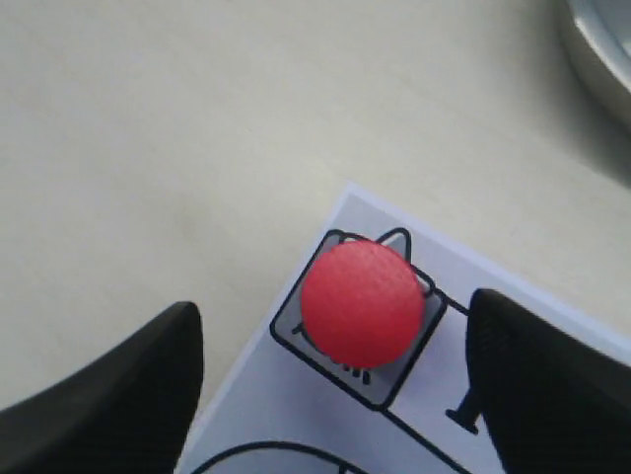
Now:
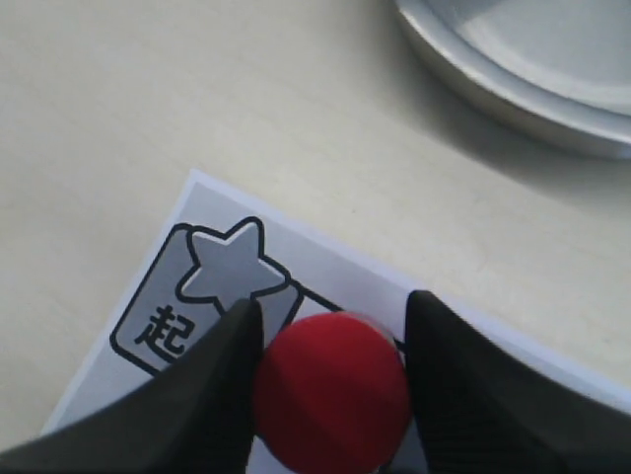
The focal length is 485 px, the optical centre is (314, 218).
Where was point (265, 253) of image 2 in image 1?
[411, 262]
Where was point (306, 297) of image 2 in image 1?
[449, 306]
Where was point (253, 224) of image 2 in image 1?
[401, 235]
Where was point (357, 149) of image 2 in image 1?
[506, 171]
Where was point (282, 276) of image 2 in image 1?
[427, 285]
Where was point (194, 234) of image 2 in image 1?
[346, 240]
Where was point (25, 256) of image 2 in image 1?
[197, 248]
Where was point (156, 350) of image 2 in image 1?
[311, 341]
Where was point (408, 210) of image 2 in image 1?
[556, 233]
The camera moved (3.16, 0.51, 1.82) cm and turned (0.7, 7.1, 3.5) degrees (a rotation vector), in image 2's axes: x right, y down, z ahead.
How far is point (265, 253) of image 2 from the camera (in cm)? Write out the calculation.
Match in image 1: (411, 262)
Lens distortion: small
Without the rotation = (411, 262) rotated by (-0.7, -7.1, -3.5) degrees = (352, 263)
Shift in x = 352 − 265 = 87 px
Pixels from centre = 352 − 314 = 38 px
Depth = (focal length × move right − pixels from centre × move ahead) ÷ shift = (485 × 3.16 − 38 × 1.82) ÷ 87 = (1532.6 − 69.16) ÷ 87 = 1463.44 ÷ 87 = 16.8 cm
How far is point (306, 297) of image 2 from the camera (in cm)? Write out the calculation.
Match in image 1: (449, 306)
Lens distortion: small
Without the rotation = (449, 306) rotated by (-0.7, -7.1, -3.5) degrees = (391, 303)
Shift in x = 391 − 306 = 85 px
Pixels from centre = 391 − 314 = 77 px
Depth = (focal length × move right − pixels from centre × move ahead) ÷ shift = (485 × 3.16 − 77 × 1.82) ÷ 85 = (1532.6 − 140.14) ÷ 85 = 1392.46 ÷ 85 = 16.4 cm
